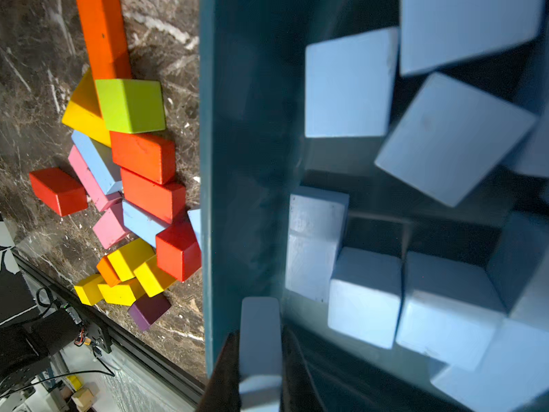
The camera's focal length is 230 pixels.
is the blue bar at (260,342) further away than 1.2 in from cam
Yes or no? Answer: Yes
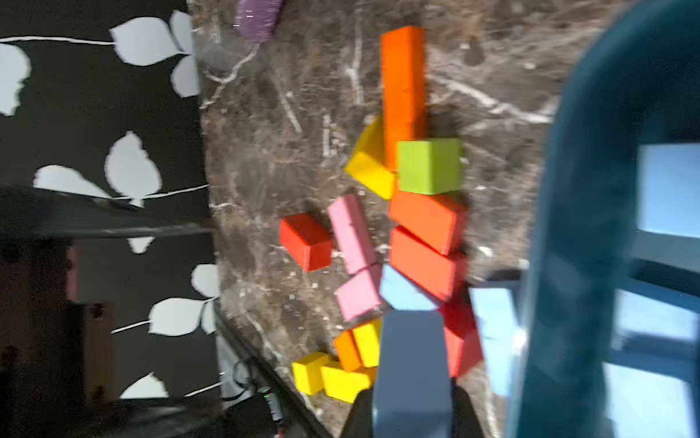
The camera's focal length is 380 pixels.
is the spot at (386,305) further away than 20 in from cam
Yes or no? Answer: No
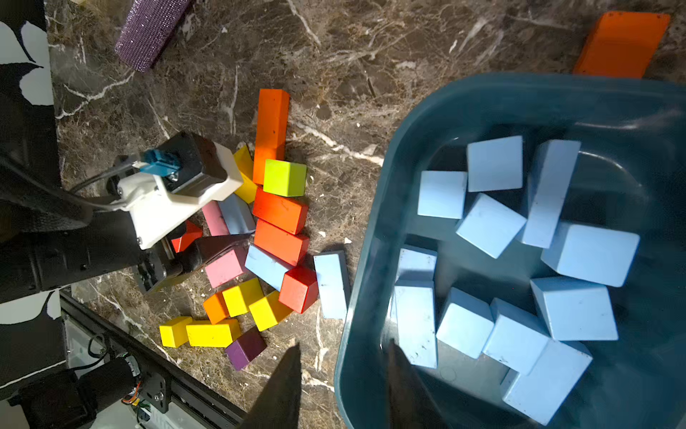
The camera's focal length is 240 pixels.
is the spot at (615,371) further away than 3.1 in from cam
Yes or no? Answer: Yes
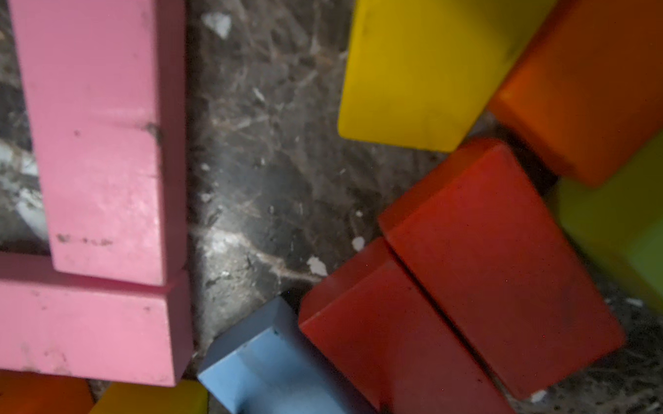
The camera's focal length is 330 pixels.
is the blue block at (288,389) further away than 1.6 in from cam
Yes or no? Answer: Yes
